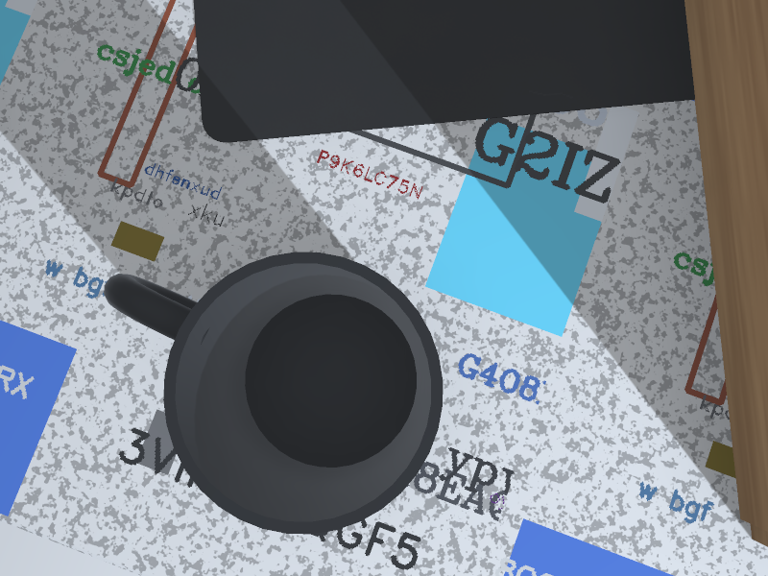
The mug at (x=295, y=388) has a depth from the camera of 267 mm.
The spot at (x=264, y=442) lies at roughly 259 mm from the camera.
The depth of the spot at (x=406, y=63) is 284 mm.
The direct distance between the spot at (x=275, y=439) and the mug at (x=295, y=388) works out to 20 mm.
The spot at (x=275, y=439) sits 266 mm from the camera.
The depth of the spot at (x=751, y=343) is 250 mm.
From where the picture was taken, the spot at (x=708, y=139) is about 272 mm away.
